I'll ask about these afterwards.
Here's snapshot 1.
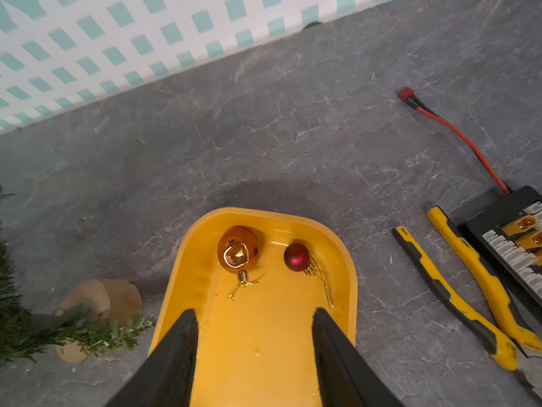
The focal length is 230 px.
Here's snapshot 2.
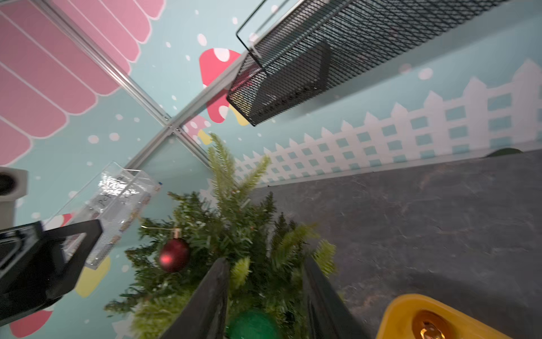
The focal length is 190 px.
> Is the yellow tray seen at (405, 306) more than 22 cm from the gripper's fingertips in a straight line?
yes
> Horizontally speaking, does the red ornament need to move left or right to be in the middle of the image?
right
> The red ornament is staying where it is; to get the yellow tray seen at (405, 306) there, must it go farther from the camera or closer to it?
closer
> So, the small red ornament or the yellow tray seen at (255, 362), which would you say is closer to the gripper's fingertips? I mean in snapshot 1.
small red ornament
